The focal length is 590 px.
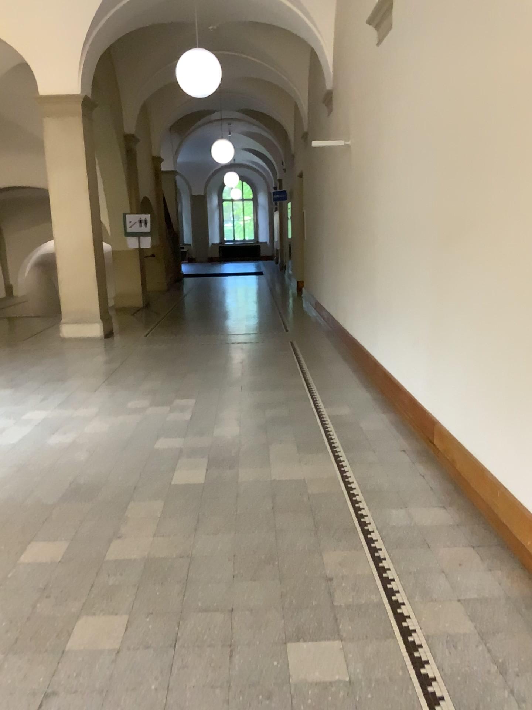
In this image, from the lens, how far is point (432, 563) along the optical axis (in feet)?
8.52

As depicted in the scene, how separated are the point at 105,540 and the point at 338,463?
1.53 m

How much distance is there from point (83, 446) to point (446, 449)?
7.95 ft

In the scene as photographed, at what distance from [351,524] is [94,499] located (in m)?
1.43

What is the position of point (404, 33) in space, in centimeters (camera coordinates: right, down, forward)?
(102, -229, 432)

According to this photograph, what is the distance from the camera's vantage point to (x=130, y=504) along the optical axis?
323 centimetres

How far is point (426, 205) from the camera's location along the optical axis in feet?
12.8

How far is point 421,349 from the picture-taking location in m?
4.15

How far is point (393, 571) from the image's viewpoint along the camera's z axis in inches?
100

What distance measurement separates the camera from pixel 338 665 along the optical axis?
2008mm

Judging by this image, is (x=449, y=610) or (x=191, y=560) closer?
(x=449, y=610)

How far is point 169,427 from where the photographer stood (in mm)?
4484

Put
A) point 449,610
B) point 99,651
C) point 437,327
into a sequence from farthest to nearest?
point 437,327, point 449,610, point 99,651

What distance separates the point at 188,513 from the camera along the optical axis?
123 inches

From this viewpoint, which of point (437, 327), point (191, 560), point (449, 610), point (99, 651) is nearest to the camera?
point (99, 651)

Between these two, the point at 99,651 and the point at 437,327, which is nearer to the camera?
the point at 99,651

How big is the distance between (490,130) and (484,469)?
1.67 m

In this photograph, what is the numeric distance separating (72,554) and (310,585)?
1115mm

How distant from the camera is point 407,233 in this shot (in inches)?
172

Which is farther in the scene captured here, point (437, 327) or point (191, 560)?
point (437, 327)

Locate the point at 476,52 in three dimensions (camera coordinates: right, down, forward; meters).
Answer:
(1.07, -1.48, 2.98)

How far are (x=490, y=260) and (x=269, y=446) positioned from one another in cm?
193

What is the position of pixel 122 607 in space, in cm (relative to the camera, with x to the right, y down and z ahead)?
(-57, 103, 235)
